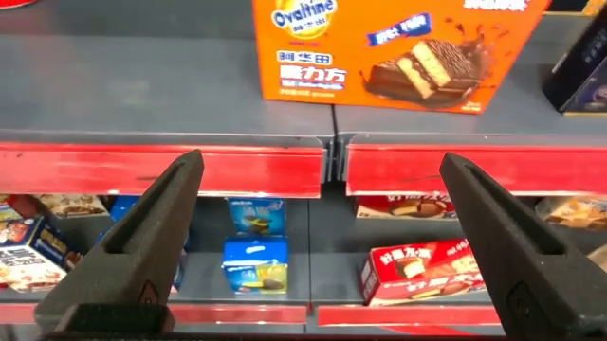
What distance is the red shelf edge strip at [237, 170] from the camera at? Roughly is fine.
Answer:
23 centimetres.
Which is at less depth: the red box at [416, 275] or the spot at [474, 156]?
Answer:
Looks like the spot at [474, 156].
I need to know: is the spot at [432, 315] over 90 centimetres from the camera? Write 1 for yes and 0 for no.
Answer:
0
